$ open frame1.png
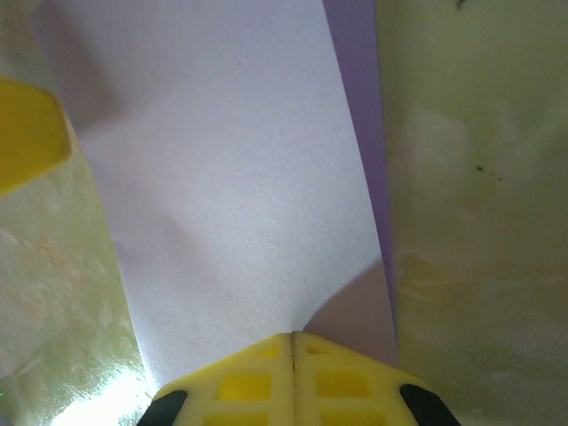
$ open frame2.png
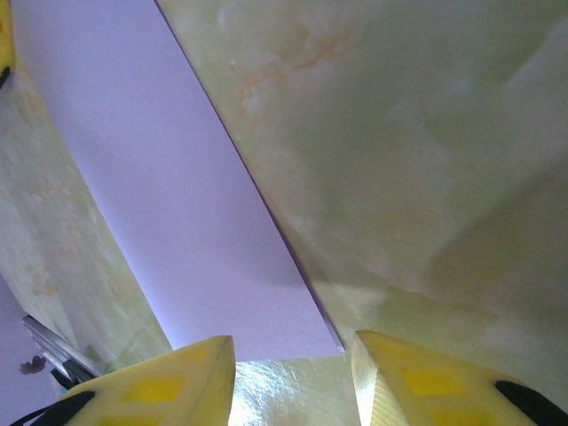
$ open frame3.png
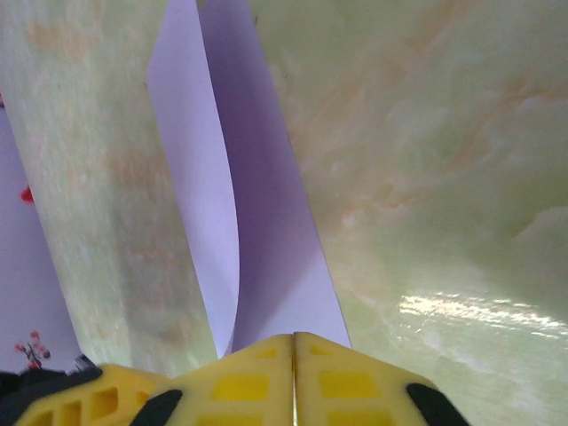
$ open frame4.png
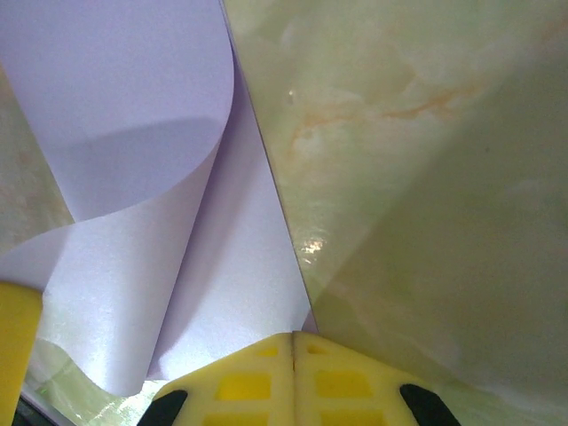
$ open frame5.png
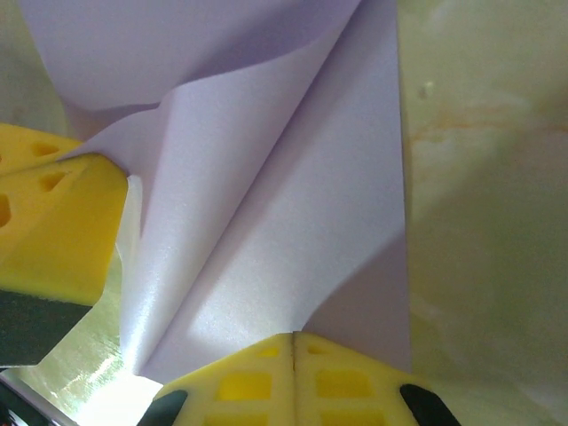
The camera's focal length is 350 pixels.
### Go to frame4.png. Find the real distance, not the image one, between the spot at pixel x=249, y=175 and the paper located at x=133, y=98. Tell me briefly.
Best guess: 1.6 inches.

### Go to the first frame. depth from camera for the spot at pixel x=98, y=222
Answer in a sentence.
It's roughly 5.2 inches from the lens.

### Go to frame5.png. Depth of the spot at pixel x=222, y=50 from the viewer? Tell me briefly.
2.8 inches or so.

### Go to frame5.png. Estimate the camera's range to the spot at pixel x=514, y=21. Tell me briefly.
Looks like 1.8 inches.

